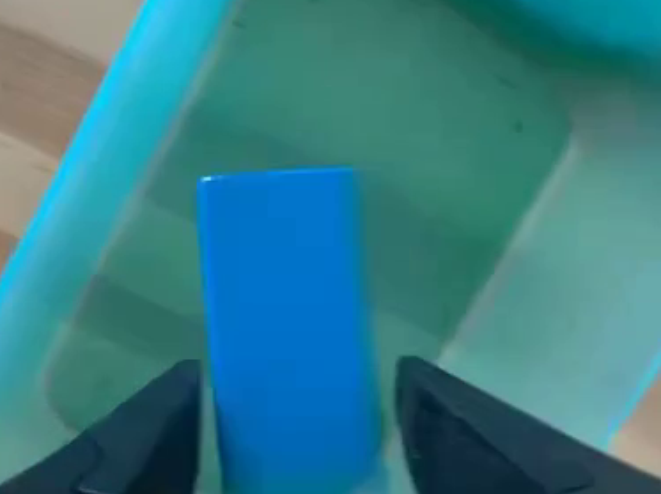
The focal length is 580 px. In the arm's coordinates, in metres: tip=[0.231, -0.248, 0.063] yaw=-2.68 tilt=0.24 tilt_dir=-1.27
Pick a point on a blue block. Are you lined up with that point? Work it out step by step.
Blue block: at (282, 300)
Where the gripper would land: (303, 381)
Offset right in the picture ≈ -0.005 m
Offset up in the picture ≈ 0.017 m
Picture right, in the arm's axes = (cos(yaw), sin(yaw)) = (cos(-2.68), sin(-2.68)) = (-0.895, -0.445)
Picture up, in the arm's axes = (-sin(yaw), cos(yaw)) = (0.445, -0.895)
Move = offset right × picture right + offset up × picture up = -0.005 × (-0.895, -0.445) + 0.017 × (0.445, -0.895) = (0.012, -0.013) m
Target = tip + move = (0.231, -0.248) + (0.012, -0.013) = (0.243, -0.261) m
Distance to move = √(0.012² + (-0.013)²) = 0.018 m
Lined up (within 0.02 m)? 0.018 < 0.02, so yes
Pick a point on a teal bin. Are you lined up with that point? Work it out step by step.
Teal bin: at (116, 193)
Where the gripper would land: (303, 381)
Offset right in the picture ≈ -0.047 m
Offset up in the picture ≈ 0.037 m
Picture right, in the arm's axes = (cos(yaw), sin(yaw)) = (cos(-2.68), sin(-2.68)) = (-0.895, -0.445)
Picture up, in the arm's axes = (-sin(yaw), cos(yaw)) = (0.445, -0.895)
Move = offset right × picture right + offset up × picture up = -0.047 × (-0.895, -0.445) + 0.037 × (0.445, -0.895) = (0.059, -0.012) m
Target = tip + move = (0.231, -0.248) + (0.059, -0.012) = (0.290, -0.260) m
Distance to move = √(0.059² + (-0.012)²) = 0.060 m
Lined up (within 0.02 m)? 0.060 ≥ 0.02, so no
